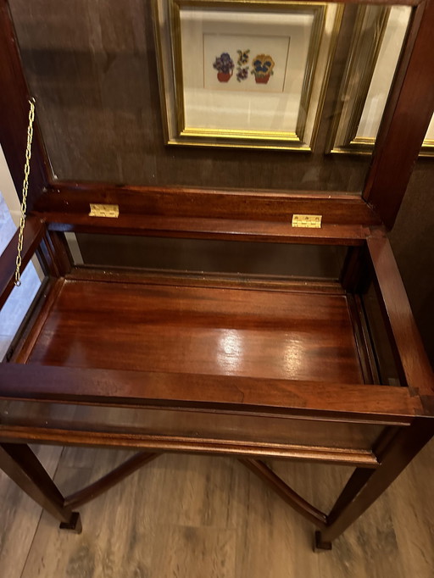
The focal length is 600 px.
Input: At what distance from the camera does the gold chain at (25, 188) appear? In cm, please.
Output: Relative to the camera, the gold chain at (25, 188) sits at a depth of 80.7 centimetres.
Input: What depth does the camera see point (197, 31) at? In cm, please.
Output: The estimated depth of point (197, 31) from the camera is 71.1 centimetres.
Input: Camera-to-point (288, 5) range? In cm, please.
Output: In camera coordinates, point (288, 5) has a depth of 68.0 centimetres.
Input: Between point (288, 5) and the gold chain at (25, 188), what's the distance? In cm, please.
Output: Point (288, 5) and the gold chain at (25, 188) are 40.6 centimetres apart.
